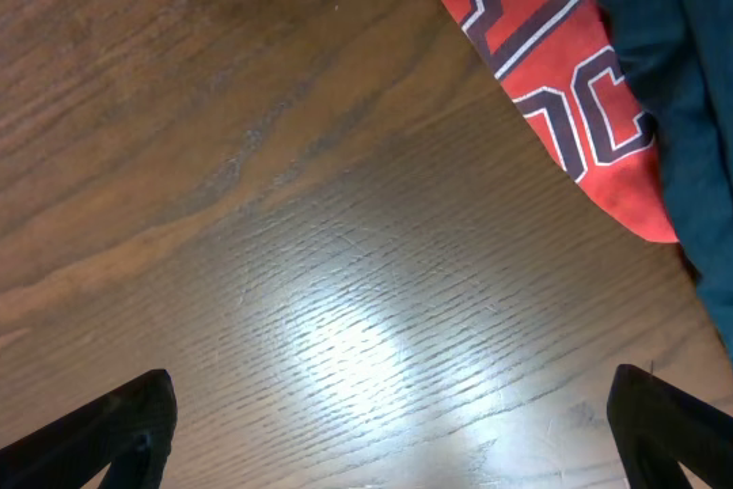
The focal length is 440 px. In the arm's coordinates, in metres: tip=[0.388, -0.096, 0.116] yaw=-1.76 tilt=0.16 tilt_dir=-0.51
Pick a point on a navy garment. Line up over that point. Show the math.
Navy garment: pixel (722, 59)
Where the gripper would land: (376, 242)
Gap right in the picture ≈ 0.123 m
Gap up in the picture ≈ 0.080 m
Picture right, in the arm's axes = (cos(yaw), sin(yaw)) = (cos(-1.76), sin(-1.76)) = (-0.188, -0.982)
Picture up, in the arm's axes = (-sin(yaw), cos(yaw)) = (0.982, -0.188)
Move = gap right × picture right + gap up × picture up = 0.123 × (-0.188, -0.982) + 0.080 × (0.982, -0.188) = (0.055, -0.136) m
Goal = tip + move = (0.388, -0.096) + (0.055, -0.136) = (0.443, -0.232) m
Length of the move = √(0.055² + (-0.136)²) = 0.147 m
Lined up before the move (within 0.02 m)? 0.147 ≥ 0.02, so no
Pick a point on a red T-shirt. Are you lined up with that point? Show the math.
Red T-shirt: pixel (538, 38)
Where the gripper would land: (376, 242)
Gap right in the picture ≈ 0.066 m
Gap up in the picture ≈ 0.091 m
Picture right, in the arm's axes = (cos(yaw), sin(yaw)) = (cos(-1.76), sin(-1.76)) = (-0.188, -0.982)
Picture up, in the arm's axes = (-sin(yaw), cos(yaw)) = (0.982, -0.188)
Move = gap right × picture right + gap up × picture up = 0.066 × (-0.188, -0.982) + 0.091 × (0.982, -0.188) = (0.077, -0.082) m
Goal = tip + move = (0.388, -0.096) + (0.077, -0.082) = (0.465, -0.178) m
Length of the move = √(0.077² + (-0.082)²) = 0.112 m
Lined up (within 0.02 m)? 0.112 ≥ 0.02, so no
